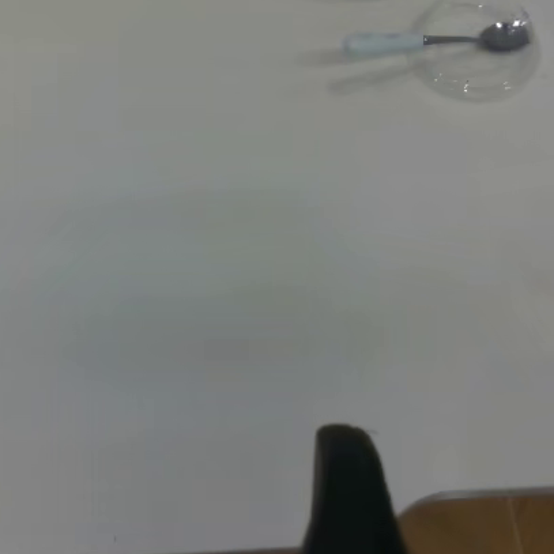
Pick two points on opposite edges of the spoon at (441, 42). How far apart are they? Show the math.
True span ≈ 12.7 cm
Edges: (345, 50), (528, 35)
Apparent span = √((528 - 345)² + (50 - 35)²) = 184 px
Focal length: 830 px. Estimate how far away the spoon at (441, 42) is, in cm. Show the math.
Depth = focal length · true span / apparent span = 830 · 12.7 / 184 = 57.3 cm
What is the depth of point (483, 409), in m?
0.476
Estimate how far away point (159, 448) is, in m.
0.472
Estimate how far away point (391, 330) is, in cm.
49.8
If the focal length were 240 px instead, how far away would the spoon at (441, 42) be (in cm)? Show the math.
Depth = focal length · true span / apparent span = 240 · 12.7 / 184 = 16.6 cm
